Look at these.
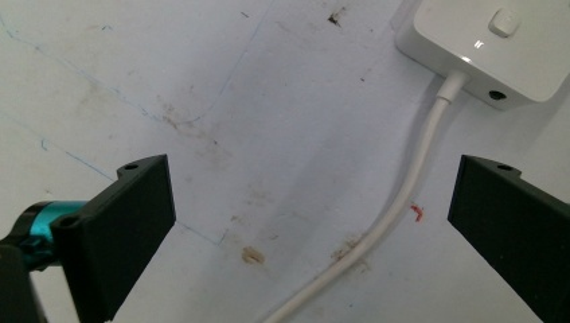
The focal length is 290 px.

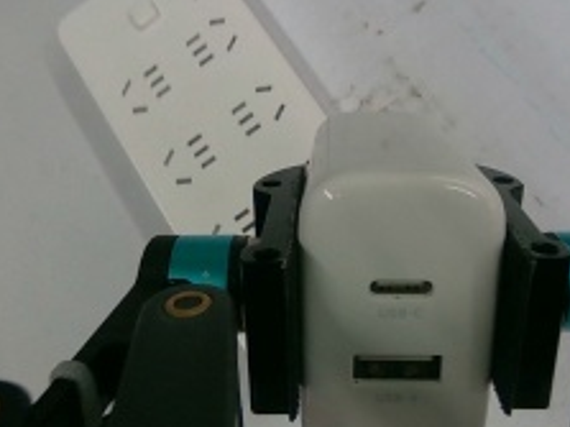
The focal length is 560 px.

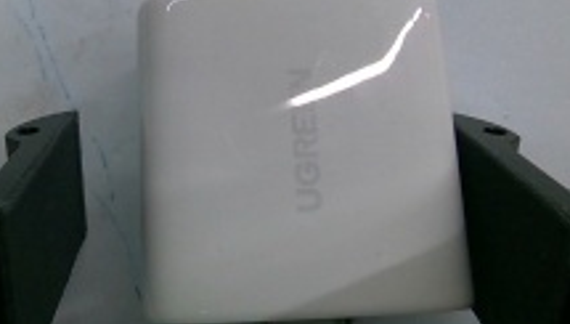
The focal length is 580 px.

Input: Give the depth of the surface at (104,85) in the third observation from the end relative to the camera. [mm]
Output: 199 mm from the camera.
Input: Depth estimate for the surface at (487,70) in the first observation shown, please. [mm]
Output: It's 156 mm away.
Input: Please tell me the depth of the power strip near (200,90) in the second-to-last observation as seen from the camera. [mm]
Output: 258 mm, roughly.
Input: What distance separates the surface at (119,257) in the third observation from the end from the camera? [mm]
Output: Its depth is about 69 mm.
